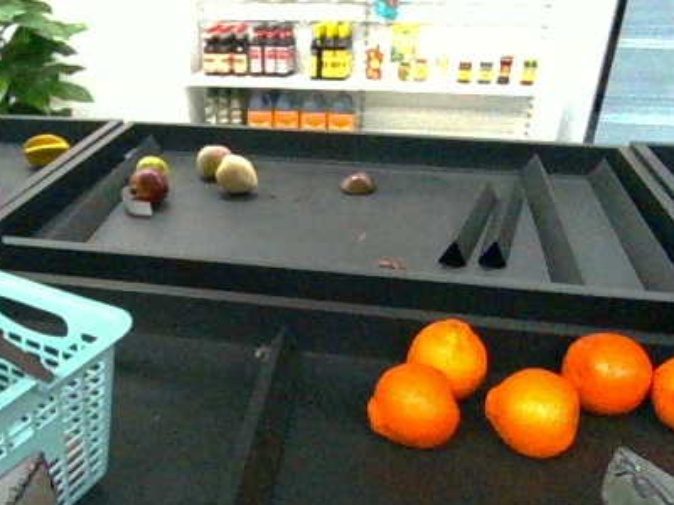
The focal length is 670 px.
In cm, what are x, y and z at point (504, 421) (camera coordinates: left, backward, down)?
(-17.5, -71.6, 17.9)

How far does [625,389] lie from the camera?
0.753 meters

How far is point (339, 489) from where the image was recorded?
670mm

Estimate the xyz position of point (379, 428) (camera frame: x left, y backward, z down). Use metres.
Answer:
(-0.046, -0.730, 0.193)

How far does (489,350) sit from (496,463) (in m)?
0.173

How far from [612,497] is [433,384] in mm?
634

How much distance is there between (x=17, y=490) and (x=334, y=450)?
0.667m

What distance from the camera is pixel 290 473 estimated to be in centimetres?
68.7

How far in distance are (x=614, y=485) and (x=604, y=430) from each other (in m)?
0.729

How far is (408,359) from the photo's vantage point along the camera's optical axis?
815mm

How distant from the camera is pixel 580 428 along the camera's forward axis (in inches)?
30.05

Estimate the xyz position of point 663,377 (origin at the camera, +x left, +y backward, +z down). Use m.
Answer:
(-0.357, -0.770, 0.140)

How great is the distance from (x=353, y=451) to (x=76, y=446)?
0.962 feet

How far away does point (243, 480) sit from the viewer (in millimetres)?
588

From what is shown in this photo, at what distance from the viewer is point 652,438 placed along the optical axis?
0.756m

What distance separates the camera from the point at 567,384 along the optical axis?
735mm

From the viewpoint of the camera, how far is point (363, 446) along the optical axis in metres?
0.727
